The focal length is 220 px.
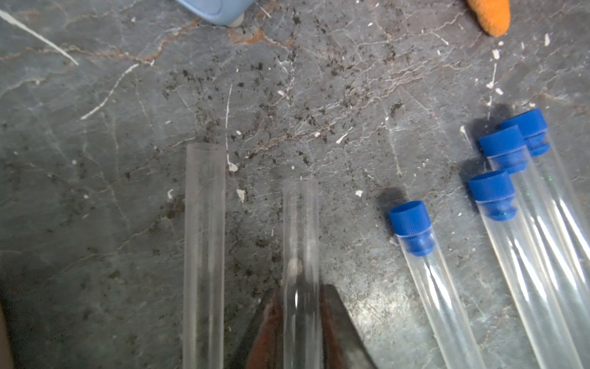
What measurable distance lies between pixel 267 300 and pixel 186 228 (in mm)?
45

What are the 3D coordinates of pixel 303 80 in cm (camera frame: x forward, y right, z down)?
(10.9, 0.4, -4.8)

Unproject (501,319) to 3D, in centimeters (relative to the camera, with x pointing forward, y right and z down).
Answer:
(11.0, 10.2, 6.2)

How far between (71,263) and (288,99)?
0.370ft

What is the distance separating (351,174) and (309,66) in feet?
0.179

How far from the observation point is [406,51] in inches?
4.54

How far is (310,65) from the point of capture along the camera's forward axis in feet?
0.359

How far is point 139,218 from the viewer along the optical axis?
98mm

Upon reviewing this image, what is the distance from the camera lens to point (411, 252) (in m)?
0.099

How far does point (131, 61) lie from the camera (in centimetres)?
10.1

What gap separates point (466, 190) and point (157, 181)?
0.150m

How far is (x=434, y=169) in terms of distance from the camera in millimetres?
112

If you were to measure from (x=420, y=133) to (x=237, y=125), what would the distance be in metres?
0.092

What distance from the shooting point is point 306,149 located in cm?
10.7

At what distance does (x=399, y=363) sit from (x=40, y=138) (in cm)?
18.3

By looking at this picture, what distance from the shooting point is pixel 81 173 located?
0.317ft

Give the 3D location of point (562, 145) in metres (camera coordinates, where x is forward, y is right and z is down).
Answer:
(0.121, 0.151, -0.020)

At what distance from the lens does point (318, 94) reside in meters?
0.109
